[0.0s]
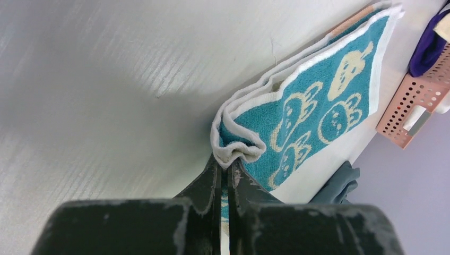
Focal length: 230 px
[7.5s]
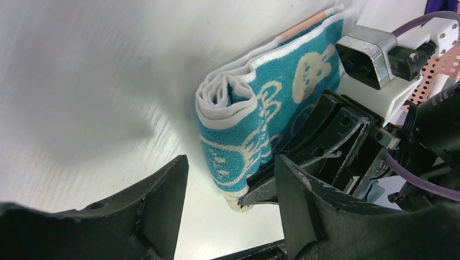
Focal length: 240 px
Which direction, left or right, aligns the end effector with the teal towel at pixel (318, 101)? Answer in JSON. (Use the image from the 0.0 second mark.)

{"value": "right"}

